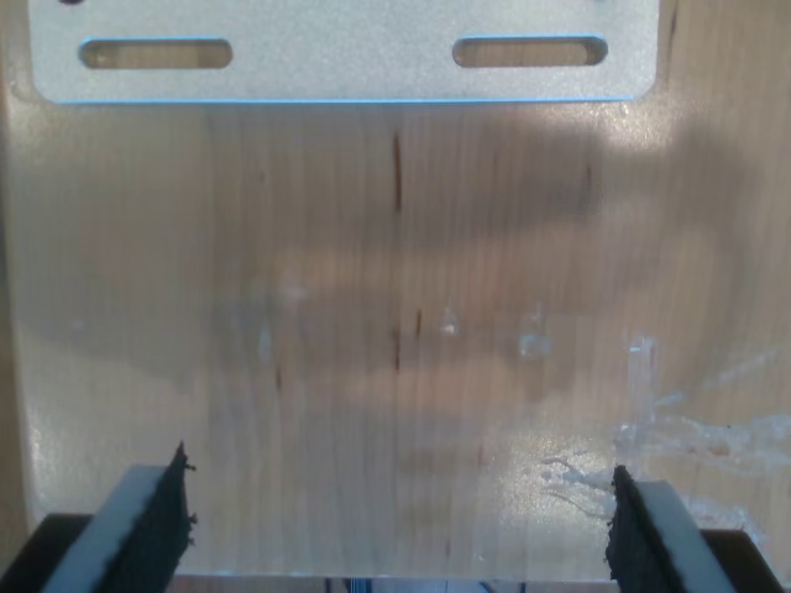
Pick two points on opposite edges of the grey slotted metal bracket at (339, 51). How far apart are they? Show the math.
Physical span ≈ 12.2 cm
Edge pixels: (30, 51), (656, 51)
Apparent span = 656 - 30 = 626 px
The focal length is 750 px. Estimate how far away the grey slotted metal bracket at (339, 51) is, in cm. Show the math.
Depth = focal length * physical span / apparent span = 750 * 12.2 / 626 = 14.6 cm
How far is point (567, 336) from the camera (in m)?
0.161
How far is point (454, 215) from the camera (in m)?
0.155
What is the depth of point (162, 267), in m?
0.159
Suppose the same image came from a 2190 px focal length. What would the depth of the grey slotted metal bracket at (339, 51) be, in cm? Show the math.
Depth = focal length * physical span / apparent span = 2190 * 12.2 / 626 = 42.7 cm
